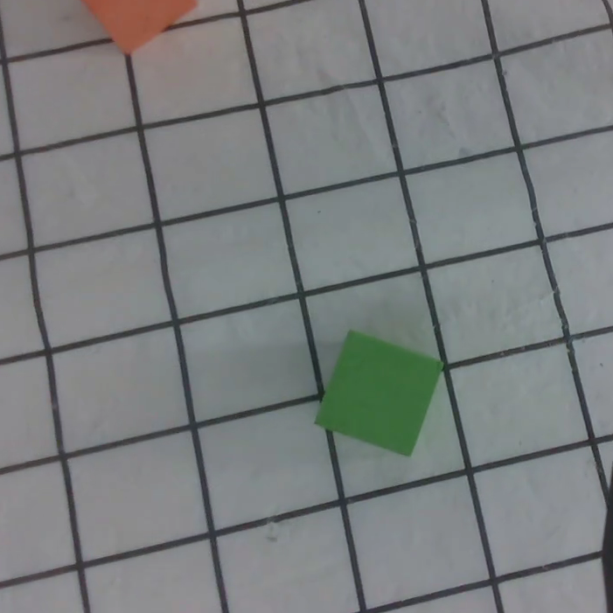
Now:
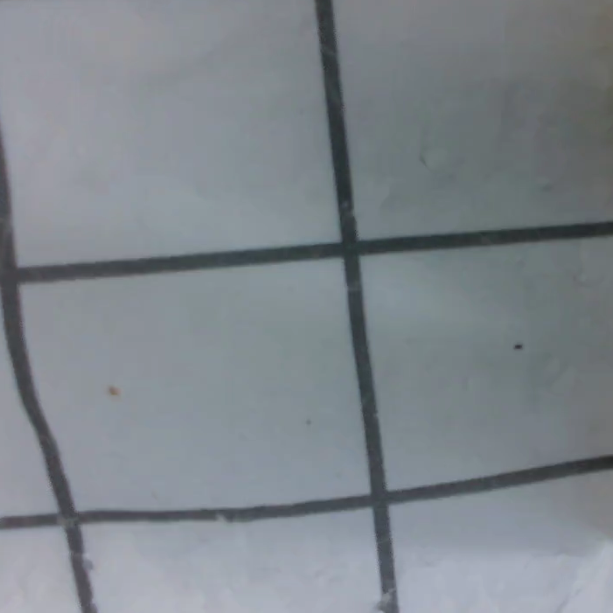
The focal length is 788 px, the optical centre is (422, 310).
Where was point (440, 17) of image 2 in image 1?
out of view
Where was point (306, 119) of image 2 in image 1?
out of view
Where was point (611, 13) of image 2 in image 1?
out of view
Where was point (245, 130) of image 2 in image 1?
out of view
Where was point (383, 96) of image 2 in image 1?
out of view
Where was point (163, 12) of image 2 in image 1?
out of view
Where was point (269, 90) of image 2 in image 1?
out of view
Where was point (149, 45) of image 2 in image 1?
out of view
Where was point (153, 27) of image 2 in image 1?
out of view
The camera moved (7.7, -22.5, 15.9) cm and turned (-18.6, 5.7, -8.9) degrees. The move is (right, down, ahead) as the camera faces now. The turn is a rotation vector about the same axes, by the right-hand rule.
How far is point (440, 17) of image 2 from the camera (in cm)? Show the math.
Match in image 1: out of view, so can't triangulate
Depth by eye ~ 11.8 cm
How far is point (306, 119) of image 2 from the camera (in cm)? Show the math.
Match in image 1: out of view, so can't triangulate
Depth by eye ~ 11.8 cm
